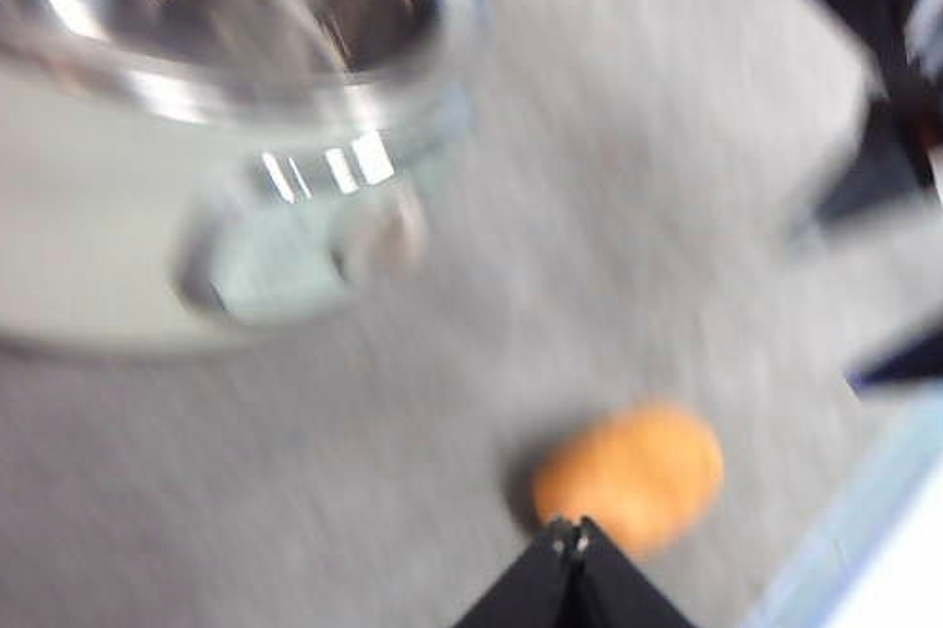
> Which horizontal and vertical shift centers the end effector on the pot at (120, 238)?
Aiming the tool tip at the pot at (120, 238) without moving forward requires 0.130 m left and 0.020 m up.
> Say whether the arm needs to shift left or right to align with the potato at (628, 476).
In the photo, the potato at (628, 476) is found to the right of the gripper.
> Would the gripper still be short of the potato at (628, 476) after advancing 0.09 m in the direction it points?
yes
> Distance the end effector must still advance to draw even with the pot at (120, 238)?
Depth-wise, along the approach, the pot at (120, 238) lies in front of the fingers by 0.133 m.
